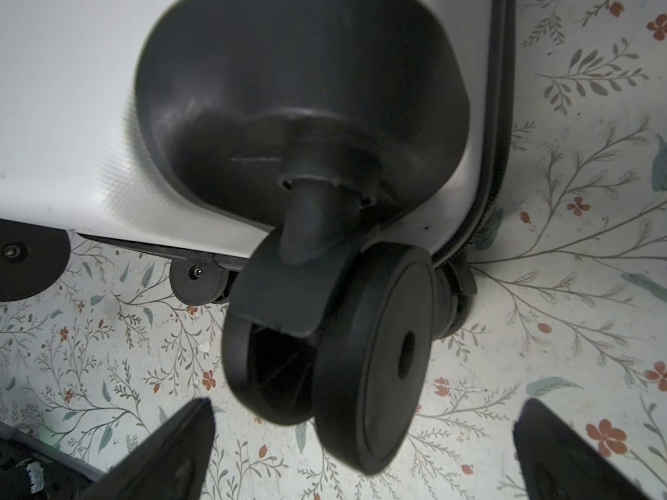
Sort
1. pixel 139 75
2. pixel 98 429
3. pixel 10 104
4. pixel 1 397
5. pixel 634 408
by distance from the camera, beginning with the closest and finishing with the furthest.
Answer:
pixel 139 75, pixel 10 104, pixel 634 408, pixel 98 429, pixel 1 397

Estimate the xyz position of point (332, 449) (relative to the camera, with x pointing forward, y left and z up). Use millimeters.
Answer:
(84, 0, -45)

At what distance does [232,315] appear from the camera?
0.270ft

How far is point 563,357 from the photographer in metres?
0.201

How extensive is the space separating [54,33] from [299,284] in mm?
107

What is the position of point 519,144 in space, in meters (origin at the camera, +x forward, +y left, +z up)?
(0.227, -0.139, 0.074)

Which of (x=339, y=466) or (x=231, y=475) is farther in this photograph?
(x=231, y=475)

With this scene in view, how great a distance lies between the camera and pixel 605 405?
7.39 inches

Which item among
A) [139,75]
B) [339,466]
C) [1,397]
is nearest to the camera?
[139,75]

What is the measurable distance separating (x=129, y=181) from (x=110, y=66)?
0.098ft

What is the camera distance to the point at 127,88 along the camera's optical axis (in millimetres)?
90

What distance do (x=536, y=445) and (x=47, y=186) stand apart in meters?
0.150

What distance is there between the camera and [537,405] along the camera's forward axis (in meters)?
0.083

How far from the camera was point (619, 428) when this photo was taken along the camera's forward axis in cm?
18.3

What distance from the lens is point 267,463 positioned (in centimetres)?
30.4

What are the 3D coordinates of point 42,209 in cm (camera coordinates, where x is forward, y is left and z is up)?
(11.1, 8.9, 1.2)

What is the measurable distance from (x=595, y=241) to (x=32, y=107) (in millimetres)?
279

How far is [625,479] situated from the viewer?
61mm

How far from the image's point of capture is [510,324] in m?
0.219

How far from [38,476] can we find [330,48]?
597mm

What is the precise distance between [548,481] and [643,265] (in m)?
0.179

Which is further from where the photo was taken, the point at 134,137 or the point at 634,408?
the point at 634,408

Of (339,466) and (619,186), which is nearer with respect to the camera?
(619,186)
